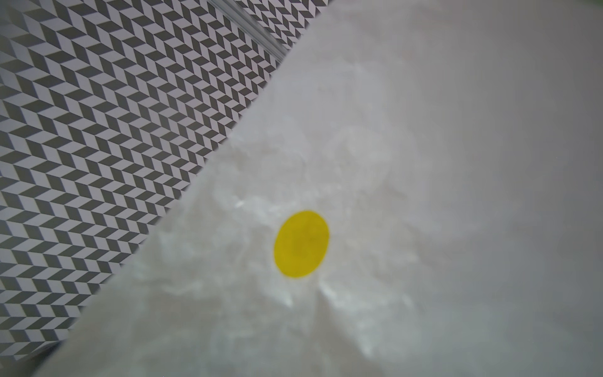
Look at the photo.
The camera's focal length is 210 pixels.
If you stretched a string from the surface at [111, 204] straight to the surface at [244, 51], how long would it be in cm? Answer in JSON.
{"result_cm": 51.1}

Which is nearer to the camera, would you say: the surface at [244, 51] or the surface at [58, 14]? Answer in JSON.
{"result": "surface at [58, 14]"}

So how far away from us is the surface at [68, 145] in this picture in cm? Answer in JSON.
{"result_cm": 42.9}

